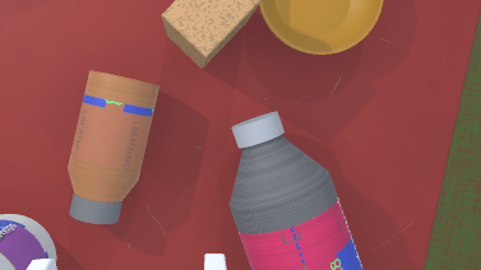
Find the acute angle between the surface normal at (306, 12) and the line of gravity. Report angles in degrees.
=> 0
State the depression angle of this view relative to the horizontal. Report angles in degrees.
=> 82
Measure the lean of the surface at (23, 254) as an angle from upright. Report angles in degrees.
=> 0
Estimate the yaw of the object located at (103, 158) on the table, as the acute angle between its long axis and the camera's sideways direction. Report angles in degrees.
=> 78
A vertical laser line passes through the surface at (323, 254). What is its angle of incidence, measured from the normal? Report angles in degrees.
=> 13
